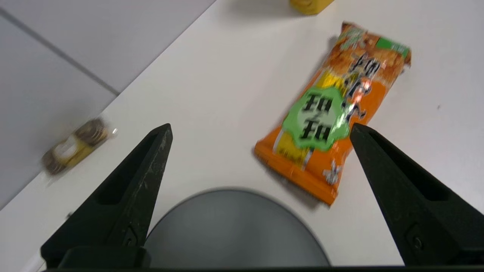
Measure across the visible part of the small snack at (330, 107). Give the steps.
Actual size ≈ 19.7 cm
Opposite edges: (290, 180), (372, 34)
Size in pixels = sqrt((372 - 290)^2 + (180 - 34)^2) = 167 px
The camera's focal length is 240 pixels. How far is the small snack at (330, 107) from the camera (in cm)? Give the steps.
Depth = focal length * actual size / size in pixels = 240 * 19.7 / 167 = 28.3 cm
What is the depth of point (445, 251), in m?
0.064
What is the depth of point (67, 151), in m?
0.385
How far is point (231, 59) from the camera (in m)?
0.389
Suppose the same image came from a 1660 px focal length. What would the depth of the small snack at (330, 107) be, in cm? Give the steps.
Depth = focal length * actual size / size in pixels = 1660 * 19.7 / 167 = 195.8 cm
